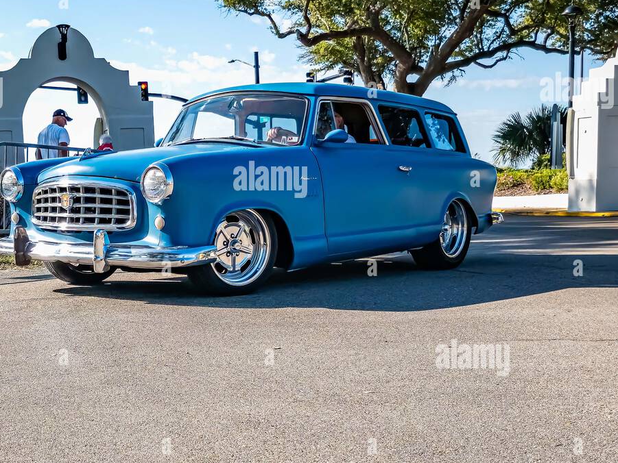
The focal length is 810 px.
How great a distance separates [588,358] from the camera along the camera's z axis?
481 centimetres

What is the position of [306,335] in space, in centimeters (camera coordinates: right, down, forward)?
(-2, 69, 540)

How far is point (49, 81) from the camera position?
16979 millimetres

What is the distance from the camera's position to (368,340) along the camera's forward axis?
17.3 feet

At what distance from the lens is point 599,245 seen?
39.4 ft

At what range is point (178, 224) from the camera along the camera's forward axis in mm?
6334

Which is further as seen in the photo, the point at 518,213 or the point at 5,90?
the point at 518,213

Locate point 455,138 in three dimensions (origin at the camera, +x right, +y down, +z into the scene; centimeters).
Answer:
(177, -114, 992)

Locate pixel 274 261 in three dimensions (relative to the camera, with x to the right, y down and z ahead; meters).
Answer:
(-0.31, 0.27, 7.14)

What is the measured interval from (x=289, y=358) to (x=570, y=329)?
2.12 meters

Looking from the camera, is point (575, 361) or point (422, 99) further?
point (422, 99)

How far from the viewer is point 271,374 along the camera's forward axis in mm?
4394

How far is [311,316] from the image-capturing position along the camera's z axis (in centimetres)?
606

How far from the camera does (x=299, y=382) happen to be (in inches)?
167

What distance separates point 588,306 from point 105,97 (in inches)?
522

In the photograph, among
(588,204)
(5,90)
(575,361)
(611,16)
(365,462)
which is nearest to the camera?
(365,462)

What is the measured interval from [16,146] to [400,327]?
333 inches

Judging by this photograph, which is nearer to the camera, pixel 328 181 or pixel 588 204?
pixel 328 181

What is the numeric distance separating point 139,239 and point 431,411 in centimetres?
342

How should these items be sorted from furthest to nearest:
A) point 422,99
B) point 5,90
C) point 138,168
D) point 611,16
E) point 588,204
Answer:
point 611,16
point 588,204
point 5,90
point 422,99
point 138,168

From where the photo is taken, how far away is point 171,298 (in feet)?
22.5

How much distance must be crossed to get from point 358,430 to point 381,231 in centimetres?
480

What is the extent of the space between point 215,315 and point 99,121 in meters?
13.3
